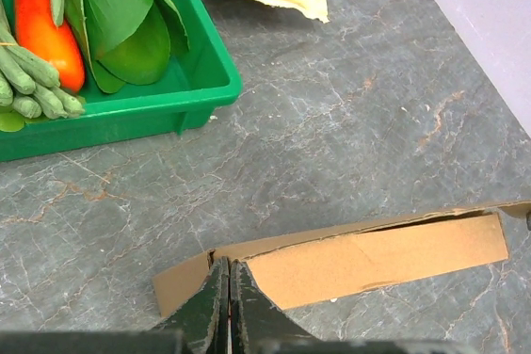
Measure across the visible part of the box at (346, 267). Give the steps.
Actual size ≈ 3.4 cm
Edges: (339, 226), (351, 294)
Size in pixels = √((351 − 339)² + (294 − 226)²) = 69 px
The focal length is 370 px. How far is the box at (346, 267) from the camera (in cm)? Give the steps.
Distance = focal length × actual size ÷ size in pixels = 370 × 3.4 ÷ 69 = 18.2 cm
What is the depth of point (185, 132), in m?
0.342
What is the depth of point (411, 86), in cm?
50.0
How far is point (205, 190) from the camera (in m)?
0.326
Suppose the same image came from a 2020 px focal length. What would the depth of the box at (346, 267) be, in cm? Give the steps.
Distance = focal length × actual size ÷ size in pixels = 2020 × 3.4 ÷ 69 = 99.5 cm
